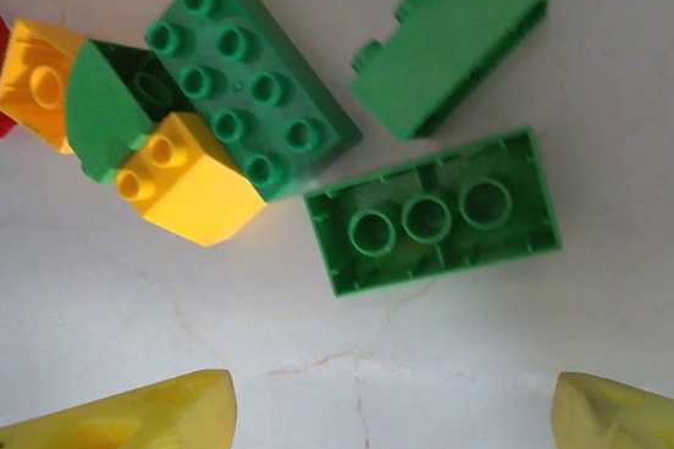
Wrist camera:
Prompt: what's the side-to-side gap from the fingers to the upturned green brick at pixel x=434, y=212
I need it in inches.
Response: Maybe 0.4 inches right.

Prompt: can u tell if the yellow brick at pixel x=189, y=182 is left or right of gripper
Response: That's left.

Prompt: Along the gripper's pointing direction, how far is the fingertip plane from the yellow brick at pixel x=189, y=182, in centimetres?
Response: Roughly 6.0 centimetres.

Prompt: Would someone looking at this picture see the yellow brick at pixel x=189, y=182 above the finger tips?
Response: Yes.

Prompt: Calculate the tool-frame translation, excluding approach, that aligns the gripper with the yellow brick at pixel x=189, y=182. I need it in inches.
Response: Shift 2.3 inches left and 0.8 inches up.

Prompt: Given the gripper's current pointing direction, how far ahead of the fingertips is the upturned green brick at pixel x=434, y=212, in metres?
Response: 0.052 metres forward.

